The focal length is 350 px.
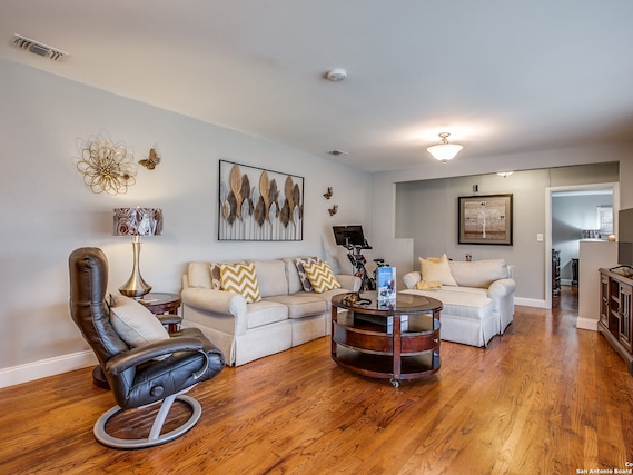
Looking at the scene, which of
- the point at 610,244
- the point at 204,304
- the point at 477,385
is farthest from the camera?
the point at 610,244

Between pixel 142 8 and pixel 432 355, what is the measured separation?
125 inches

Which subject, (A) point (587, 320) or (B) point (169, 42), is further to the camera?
(A) point (587, 320)

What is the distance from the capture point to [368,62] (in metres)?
2.48

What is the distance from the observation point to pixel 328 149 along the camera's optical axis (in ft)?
16.2

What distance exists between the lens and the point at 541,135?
13.4 feet

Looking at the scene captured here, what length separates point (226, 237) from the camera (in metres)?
4.05

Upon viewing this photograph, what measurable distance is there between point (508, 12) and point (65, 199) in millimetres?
3380

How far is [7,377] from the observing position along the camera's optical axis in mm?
2575

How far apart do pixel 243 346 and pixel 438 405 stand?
1643 mm

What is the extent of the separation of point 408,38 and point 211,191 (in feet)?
8.43

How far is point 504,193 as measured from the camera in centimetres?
604

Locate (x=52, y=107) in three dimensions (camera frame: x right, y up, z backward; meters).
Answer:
(-2.10, 1.04, -2.78)

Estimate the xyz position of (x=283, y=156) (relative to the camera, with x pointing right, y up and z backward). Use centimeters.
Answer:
(-46, 111, -477)

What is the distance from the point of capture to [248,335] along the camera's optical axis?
3.13m

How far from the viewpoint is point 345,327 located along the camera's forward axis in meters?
2.90

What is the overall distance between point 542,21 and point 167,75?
255 centimetres

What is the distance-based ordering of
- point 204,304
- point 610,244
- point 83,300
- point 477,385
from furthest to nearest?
point 610,244, point 204,304, point 477,385, point 83,300

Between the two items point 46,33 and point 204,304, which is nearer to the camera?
point 46,33

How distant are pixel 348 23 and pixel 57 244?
2.75 meters

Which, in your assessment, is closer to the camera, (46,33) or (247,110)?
(46,33)

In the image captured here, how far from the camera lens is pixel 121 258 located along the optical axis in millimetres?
3172

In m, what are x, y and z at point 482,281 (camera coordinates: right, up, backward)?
(2.19, -0.59, -4.63)
